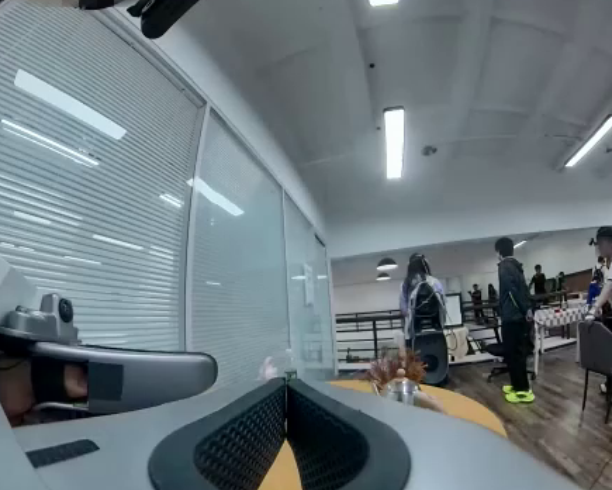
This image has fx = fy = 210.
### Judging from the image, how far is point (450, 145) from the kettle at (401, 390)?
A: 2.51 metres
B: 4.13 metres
B

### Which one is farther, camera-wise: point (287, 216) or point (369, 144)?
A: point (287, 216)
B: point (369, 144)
B

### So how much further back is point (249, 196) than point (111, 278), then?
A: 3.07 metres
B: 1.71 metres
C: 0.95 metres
C

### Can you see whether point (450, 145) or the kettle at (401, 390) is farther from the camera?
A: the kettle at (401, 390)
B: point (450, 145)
B

